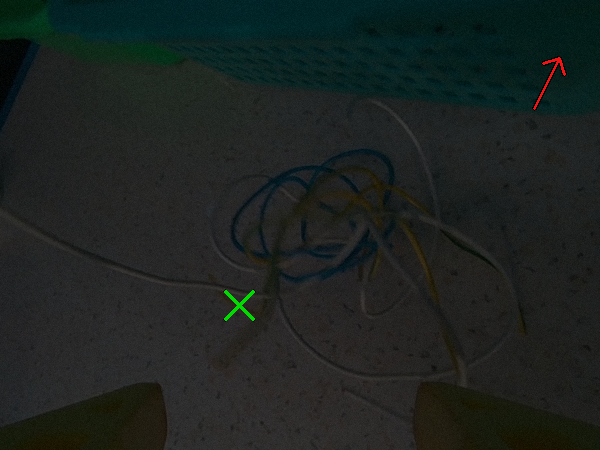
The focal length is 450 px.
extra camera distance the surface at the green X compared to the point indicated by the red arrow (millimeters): 108
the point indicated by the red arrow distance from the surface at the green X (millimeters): 165
